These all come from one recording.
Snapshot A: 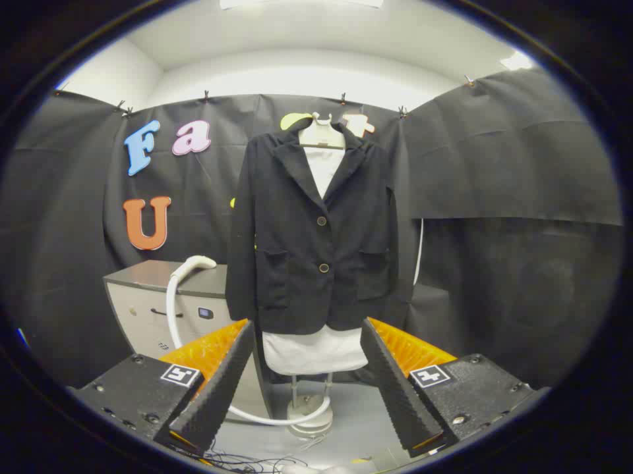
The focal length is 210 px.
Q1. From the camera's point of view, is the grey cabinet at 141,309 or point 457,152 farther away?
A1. point 457,152

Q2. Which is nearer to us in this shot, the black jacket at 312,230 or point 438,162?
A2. the black jacket at 312,230

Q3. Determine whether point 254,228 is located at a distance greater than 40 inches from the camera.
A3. nope

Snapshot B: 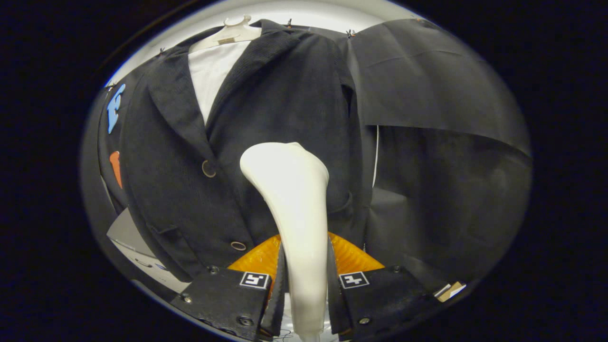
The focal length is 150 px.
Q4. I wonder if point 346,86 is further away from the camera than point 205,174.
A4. yep

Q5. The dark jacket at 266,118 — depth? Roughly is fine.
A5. roughly 7 inches

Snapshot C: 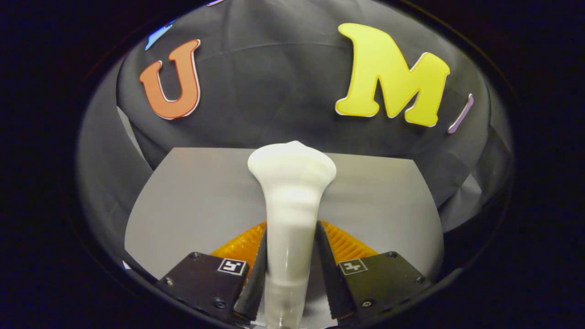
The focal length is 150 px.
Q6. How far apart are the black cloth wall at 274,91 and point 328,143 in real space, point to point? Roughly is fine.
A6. roughly 9 inches

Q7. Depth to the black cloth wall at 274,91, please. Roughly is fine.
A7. roughly 12 inches

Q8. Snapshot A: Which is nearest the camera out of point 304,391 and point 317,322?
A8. point 317,322

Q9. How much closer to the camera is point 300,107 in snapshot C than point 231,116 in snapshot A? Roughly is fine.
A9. 22 inches

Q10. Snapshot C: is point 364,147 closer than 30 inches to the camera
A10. yep

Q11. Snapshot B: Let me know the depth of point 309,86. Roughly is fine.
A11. roughly 7 inches

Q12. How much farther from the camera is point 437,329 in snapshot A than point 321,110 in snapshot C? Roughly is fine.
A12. 19 inches

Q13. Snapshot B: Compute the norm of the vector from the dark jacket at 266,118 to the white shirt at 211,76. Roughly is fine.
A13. roughly 5 inches

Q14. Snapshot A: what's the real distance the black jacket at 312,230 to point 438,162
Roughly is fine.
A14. roughly 30 inches

